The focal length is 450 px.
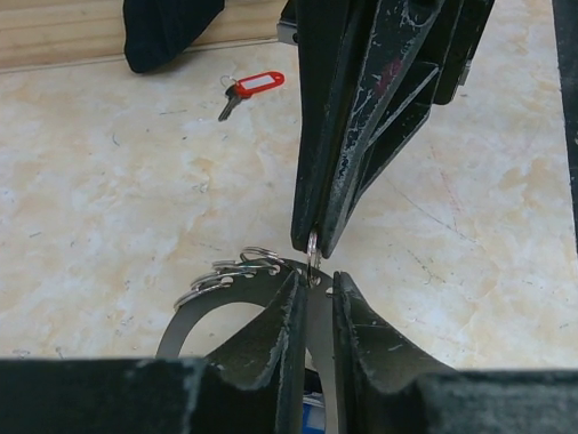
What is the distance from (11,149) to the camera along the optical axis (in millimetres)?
383

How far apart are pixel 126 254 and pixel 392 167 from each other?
0.664ft

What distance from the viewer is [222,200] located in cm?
33.0

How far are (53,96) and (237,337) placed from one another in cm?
41.9

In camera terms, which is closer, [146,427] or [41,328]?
[146,427]

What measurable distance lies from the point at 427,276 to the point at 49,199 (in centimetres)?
27.8

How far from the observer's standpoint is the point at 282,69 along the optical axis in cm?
43.8

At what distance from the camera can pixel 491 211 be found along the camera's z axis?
0.307 meters

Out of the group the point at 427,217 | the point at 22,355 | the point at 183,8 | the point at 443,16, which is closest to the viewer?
the point at 443,16

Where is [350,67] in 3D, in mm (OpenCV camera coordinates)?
(18, -43, 129)

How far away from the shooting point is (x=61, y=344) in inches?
10.42

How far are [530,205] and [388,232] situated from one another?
107 mm

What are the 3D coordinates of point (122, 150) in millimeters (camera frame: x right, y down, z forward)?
(-135, -54, 374)

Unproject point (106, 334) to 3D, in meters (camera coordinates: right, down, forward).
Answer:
(-0.107, 0.069, 0.267)

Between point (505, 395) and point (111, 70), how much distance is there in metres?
0.489

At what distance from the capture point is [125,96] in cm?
42.3

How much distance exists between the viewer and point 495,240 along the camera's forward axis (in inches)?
11.46

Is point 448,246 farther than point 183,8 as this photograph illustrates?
No

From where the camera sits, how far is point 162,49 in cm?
42.0

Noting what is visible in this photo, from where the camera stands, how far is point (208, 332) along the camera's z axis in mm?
262

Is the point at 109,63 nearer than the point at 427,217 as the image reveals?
No

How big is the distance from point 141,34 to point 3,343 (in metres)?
0.286

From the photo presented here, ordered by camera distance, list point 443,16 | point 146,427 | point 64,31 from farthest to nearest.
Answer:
point 64,31, point 443,16, point 146,427
